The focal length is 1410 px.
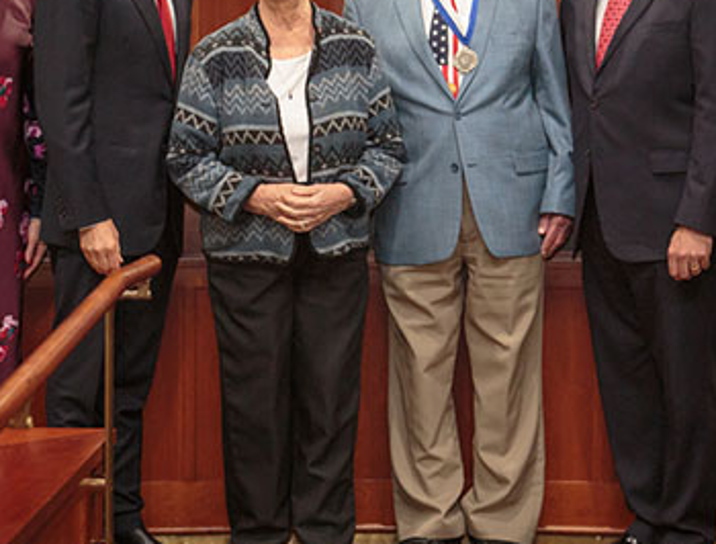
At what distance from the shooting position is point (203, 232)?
133 inches

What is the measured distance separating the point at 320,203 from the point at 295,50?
392mm

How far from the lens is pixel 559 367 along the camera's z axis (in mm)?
3785

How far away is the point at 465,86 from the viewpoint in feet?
11.2

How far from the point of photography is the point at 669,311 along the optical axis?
337 centimetres

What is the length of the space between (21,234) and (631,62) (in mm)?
1549

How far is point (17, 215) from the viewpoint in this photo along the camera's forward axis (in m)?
3.47

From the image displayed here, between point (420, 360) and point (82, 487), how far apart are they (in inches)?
46.6

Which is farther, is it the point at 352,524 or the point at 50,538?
the point at 352,524

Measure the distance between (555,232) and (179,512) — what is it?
1.29 metres

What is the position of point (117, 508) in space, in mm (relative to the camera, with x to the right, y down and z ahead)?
(-603, 593, 3588)

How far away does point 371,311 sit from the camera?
3.78 meters

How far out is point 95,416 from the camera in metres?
3.51

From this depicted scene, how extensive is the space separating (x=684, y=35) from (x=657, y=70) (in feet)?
0.34

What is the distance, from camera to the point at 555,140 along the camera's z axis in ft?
11.3

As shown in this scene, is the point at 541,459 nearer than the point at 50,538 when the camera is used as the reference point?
No

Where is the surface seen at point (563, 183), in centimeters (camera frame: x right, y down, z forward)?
(50, -22, 342)

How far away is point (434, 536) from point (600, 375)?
0.58 meters

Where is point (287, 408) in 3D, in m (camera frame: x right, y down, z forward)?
(-0.17, 0.33, 3.48)

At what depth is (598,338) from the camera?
353 centimetres
